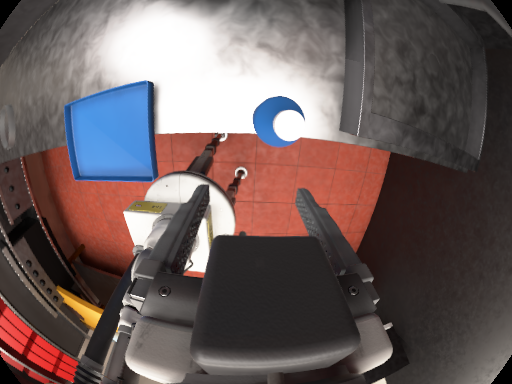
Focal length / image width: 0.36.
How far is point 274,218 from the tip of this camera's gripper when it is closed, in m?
1.451

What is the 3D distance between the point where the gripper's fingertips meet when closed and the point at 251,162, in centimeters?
122.5

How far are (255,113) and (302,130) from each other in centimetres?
9.6

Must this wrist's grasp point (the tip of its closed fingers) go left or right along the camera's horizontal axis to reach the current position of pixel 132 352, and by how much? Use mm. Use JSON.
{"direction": "left", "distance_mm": 31}

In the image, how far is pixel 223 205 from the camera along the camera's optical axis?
21.78 inches

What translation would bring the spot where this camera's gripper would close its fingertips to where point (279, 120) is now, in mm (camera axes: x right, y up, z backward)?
(30, 86, -34)

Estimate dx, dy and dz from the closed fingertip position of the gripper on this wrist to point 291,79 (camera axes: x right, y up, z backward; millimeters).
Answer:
(85, 263, -195)

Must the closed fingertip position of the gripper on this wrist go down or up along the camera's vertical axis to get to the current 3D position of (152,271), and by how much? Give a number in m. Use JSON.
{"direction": "down", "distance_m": 0.032}

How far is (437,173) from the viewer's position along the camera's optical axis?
2.688 feet

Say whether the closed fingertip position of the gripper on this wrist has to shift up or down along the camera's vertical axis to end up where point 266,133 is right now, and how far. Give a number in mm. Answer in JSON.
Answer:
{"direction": "up", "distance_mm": 89}

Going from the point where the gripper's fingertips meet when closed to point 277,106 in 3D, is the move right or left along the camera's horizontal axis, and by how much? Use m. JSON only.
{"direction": "right", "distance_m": 0.033}

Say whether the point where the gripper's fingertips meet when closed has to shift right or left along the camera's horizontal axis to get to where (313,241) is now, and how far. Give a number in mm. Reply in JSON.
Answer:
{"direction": "right", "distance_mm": 19}

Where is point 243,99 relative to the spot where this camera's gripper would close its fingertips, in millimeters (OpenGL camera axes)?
(-26, 215, -215)

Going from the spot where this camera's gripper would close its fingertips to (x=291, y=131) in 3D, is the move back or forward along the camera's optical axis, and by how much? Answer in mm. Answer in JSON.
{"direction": "forward", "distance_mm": 39}

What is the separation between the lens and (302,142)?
1.315 meters

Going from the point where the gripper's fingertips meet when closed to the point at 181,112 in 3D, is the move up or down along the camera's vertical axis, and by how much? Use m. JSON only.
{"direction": "up", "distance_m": 0.194}

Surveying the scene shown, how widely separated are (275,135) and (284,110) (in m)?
0.046

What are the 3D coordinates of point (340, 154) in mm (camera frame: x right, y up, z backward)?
(687, 305, -1358)

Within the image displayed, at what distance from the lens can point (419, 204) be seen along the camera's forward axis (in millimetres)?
997
